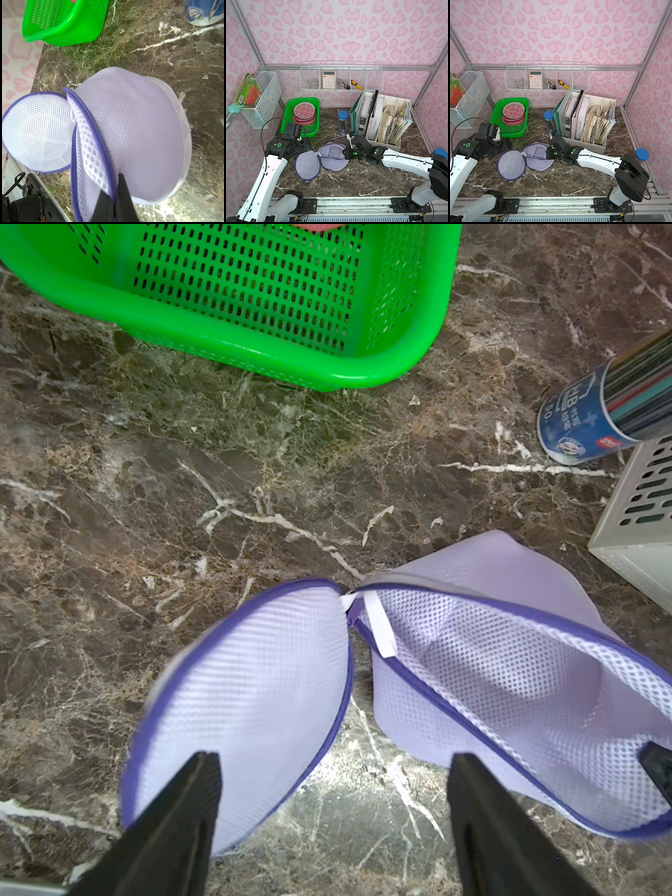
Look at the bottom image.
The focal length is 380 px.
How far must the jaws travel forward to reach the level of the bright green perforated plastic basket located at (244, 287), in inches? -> 11.9 inches ahead.
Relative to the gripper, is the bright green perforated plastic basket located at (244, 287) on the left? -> Yes.
